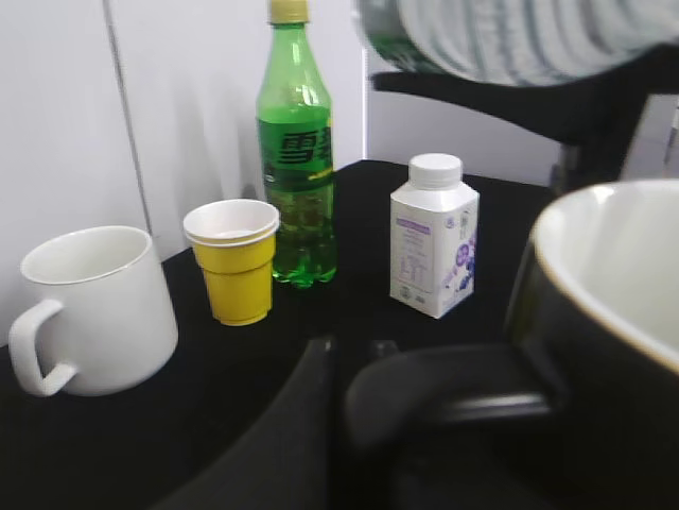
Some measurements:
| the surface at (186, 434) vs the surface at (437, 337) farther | surface at (437, 337) |
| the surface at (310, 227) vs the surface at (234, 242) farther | surface at (310, 227) |
